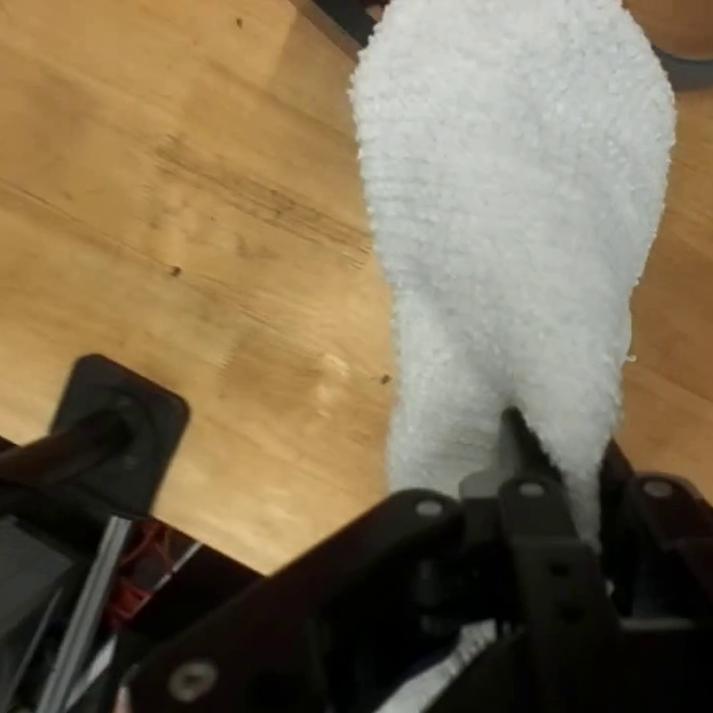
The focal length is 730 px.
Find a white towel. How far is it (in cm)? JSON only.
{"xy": [513, 97], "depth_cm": 15.9}
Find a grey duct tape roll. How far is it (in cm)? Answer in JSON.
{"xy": [693, 75], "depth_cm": 34.7}
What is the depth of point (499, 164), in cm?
16.0
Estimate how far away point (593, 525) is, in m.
0.140
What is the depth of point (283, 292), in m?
0.424
